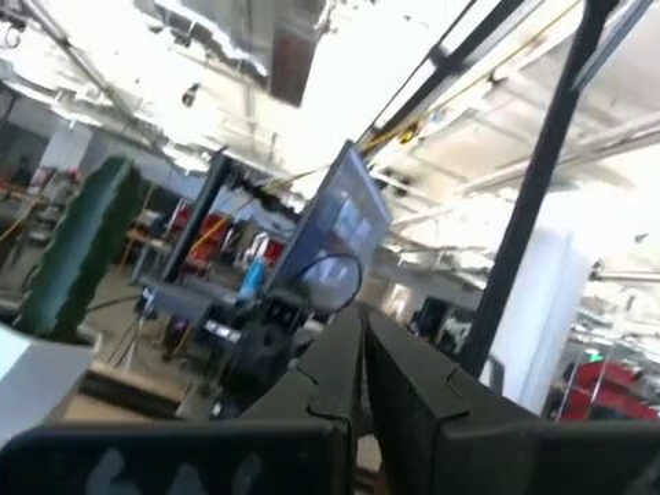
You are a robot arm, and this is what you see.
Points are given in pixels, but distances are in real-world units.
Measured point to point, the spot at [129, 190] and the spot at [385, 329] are 480 millimeters apart.
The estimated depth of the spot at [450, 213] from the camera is 5405 millimeters.
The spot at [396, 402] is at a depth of 75 millimeters.
